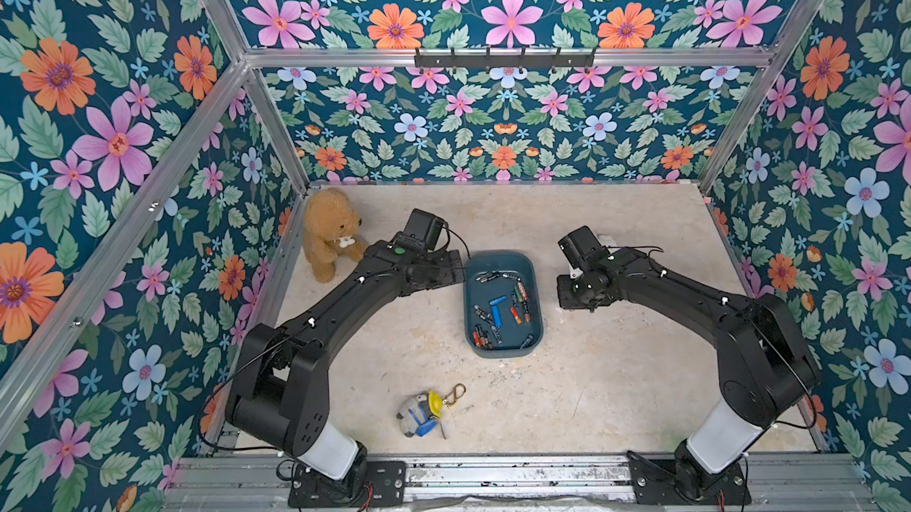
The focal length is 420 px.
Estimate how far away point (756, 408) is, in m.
0.473
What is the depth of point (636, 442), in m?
0.802
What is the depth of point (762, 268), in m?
1.035
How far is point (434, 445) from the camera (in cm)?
80.2
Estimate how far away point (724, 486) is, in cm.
74.5
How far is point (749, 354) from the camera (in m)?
0.464
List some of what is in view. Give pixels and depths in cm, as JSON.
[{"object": "keychain toy with yellow cap", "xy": [419, 415], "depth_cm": 78.7}]
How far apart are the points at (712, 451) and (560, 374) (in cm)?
32.2
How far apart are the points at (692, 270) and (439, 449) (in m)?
0.722
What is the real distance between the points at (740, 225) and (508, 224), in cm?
61.1
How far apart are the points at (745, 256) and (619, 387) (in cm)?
52.5
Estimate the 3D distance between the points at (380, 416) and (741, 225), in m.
1.001
